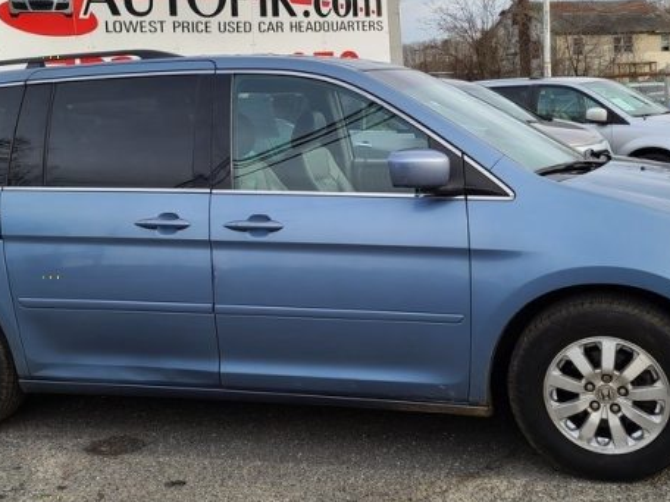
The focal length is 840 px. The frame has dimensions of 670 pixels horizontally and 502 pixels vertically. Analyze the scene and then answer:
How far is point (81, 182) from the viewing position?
395cm

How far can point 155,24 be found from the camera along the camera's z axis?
12214 millimetres

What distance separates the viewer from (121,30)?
12.0 m

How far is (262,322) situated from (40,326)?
1.16 m

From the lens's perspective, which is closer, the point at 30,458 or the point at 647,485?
the point at 647,485

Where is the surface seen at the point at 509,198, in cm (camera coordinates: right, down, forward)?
(70, -21, 337)

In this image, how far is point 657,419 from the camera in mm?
3273

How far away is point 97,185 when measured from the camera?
391 centimetres

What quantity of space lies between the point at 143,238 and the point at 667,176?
2420 millimetres

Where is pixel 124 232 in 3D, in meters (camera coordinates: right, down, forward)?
(-0.95, -0.08, 3.80)

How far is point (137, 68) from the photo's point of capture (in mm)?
3965

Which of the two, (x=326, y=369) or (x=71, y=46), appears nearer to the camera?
(x=326, y=369)

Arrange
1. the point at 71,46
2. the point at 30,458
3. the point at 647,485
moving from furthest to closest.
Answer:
1. the point at 71,46
2. the point at 30,458
3. the point at 647,485

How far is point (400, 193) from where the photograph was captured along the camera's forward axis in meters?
3.50

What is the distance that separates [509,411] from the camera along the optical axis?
423 centimetres

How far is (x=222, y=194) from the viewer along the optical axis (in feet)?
12.2

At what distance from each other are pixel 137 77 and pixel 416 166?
1.51 m

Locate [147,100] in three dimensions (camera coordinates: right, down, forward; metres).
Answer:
(-0.88, -0.71, 3.92)

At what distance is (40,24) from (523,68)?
650 inches

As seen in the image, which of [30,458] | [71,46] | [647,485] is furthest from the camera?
[71,46]

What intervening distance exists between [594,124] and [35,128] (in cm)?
758

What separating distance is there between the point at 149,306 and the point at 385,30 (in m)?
11.6

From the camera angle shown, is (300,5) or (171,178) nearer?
(171,178)
